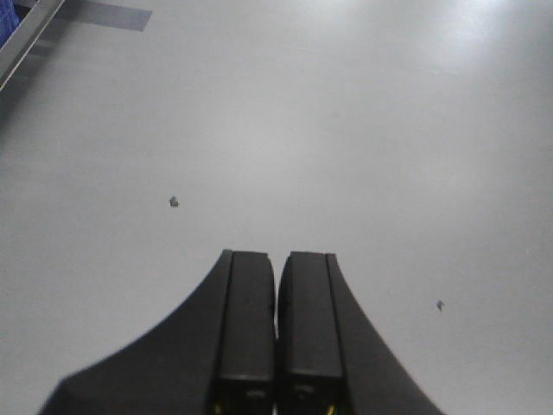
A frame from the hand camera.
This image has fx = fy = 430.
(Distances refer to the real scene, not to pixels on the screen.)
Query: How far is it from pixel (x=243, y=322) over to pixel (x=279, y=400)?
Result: roughly 1.5 cm
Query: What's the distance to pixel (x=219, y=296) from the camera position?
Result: The depth is 9.1 cm.
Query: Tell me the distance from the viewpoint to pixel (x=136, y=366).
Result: 6.5 cm, roughly.
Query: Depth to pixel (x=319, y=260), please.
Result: It's about 10.7 cm away.
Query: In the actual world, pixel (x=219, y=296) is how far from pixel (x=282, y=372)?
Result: It comes to 2.2 cm.
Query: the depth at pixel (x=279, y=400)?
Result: I'd estimate 7.9 cm.
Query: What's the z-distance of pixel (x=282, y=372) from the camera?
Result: About 7.7 cm from the camera.
